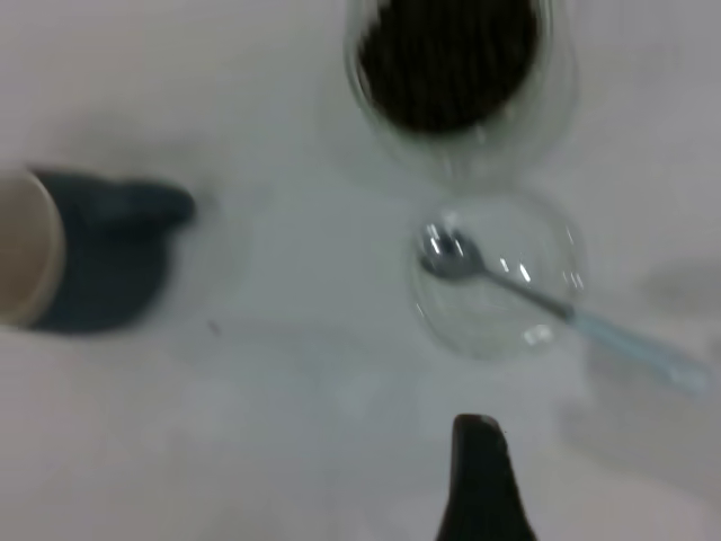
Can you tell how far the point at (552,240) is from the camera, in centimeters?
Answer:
34.8
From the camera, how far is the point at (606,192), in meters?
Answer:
0.340
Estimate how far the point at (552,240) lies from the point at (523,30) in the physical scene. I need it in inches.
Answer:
4.2
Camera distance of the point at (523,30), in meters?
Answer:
0.291
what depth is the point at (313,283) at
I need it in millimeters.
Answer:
394
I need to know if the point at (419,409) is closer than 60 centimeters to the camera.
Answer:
Yes.
